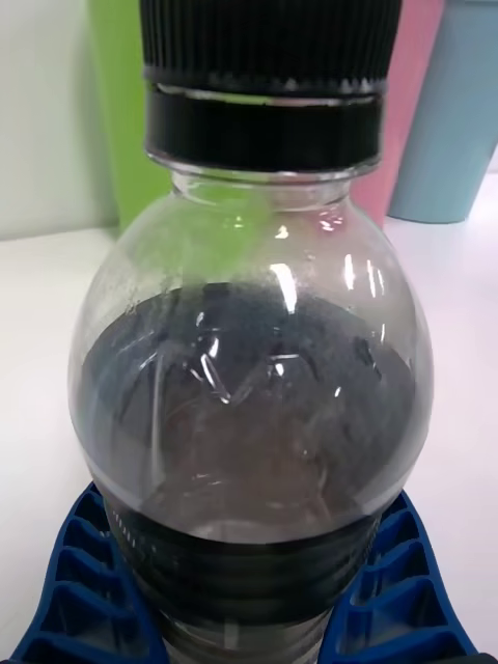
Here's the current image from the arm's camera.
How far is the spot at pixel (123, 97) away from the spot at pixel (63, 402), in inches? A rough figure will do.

9 inches

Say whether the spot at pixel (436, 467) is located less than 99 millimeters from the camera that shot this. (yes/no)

No

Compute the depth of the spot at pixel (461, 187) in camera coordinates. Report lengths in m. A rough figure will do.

0.50 meters

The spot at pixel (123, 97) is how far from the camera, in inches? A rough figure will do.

12 inches

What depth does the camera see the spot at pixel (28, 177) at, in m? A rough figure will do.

0.40 meters

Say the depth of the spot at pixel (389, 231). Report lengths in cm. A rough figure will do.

50 centimeters

